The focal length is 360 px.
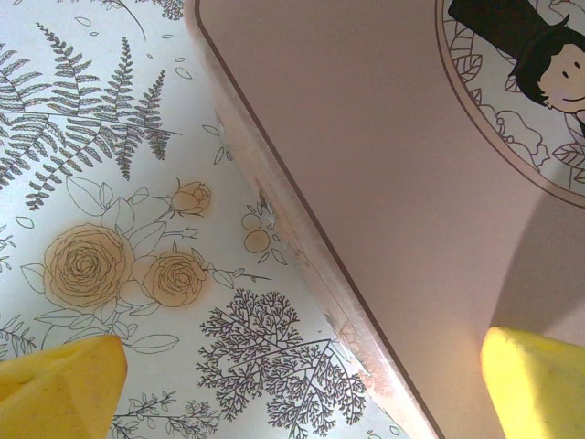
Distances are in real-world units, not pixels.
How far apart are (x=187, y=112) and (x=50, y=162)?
0.233 feet

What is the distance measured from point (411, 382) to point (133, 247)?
0.14 m

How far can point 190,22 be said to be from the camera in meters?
0.10

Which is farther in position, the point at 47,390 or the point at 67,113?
the point at 67,113

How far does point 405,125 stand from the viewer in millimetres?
103

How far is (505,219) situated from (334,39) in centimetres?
7.2

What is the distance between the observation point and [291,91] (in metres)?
0.10

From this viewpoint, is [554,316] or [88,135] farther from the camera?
[88,135]

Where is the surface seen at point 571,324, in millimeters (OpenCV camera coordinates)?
(77, 29, 98)

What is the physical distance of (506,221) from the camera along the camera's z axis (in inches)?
3.95

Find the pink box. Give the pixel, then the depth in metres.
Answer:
(393,192), 0.099 metres

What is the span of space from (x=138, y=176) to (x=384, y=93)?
128mm

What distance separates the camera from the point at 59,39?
18.5cm

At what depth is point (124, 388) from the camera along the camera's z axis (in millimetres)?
159

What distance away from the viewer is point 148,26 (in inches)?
7.55

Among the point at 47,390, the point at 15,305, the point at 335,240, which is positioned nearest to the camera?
the point at 47,390

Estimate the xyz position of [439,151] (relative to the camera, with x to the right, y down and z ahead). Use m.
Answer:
(0.041, -0.020, 0.102)

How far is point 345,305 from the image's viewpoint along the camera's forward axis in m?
0.10
